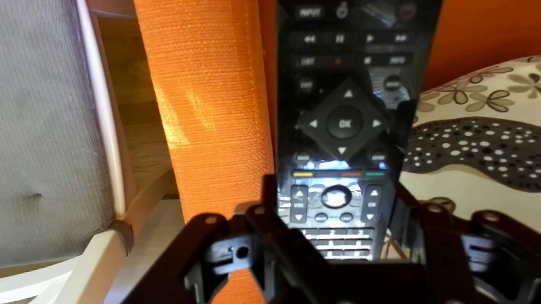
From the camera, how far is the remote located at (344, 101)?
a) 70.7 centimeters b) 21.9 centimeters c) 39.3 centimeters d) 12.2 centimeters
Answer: d
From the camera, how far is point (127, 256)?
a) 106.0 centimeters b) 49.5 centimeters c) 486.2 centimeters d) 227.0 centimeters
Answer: b
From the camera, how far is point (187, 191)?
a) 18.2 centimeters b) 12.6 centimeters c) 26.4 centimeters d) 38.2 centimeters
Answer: c
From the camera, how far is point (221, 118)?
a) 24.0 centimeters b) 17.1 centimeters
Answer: a
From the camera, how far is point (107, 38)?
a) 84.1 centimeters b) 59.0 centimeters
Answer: a
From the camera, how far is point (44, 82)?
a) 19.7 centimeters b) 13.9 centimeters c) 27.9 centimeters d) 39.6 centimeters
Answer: d
